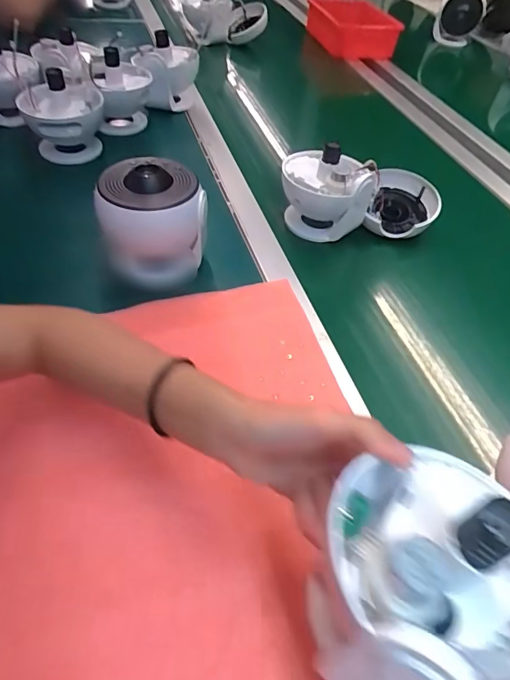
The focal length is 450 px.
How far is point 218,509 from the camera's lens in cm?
35.6

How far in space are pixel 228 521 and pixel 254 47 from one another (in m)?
1.135

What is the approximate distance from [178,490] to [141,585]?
0.239ft

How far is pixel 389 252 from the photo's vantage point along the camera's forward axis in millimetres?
637

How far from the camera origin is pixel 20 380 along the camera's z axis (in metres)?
0.395

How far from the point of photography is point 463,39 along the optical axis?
134.7 cm

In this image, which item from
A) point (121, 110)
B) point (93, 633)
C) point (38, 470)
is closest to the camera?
point (93, 633)

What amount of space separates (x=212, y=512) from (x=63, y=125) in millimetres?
570

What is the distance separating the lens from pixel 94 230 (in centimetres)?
57.4

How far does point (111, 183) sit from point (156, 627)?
0.407 m

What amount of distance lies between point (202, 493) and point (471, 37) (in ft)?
5.119

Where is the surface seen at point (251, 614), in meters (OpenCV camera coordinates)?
(-0.002, 0.187, 0.306)

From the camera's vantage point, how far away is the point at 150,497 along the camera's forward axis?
0.361 metres

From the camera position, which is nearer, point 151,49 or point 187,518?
point 187,518

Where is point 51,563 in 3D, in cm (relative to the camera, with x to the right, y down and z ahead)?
(-14.5, 15.9, 32.0)

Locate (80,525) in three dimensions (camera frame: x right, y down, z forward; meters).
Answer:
(-0.132, 0.141, 0.341)

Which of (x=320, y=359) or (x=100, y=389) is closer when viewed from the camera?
(x=100, y=389)

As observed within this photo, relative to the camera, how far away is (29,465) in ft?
1.202

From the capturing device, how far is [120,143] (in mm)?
785

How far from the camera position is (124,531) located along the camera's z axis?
34.2 cm

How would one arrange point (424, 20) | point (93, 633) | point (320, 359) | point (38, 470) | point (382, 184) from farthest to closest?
point (424, 20) > point (382, 184) > point (320, 359) > point (38, 470) > point (93, 633)

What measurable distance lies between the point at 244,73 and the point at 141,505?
117.7cm

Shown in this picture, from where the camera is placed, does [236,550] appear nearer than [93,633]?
No
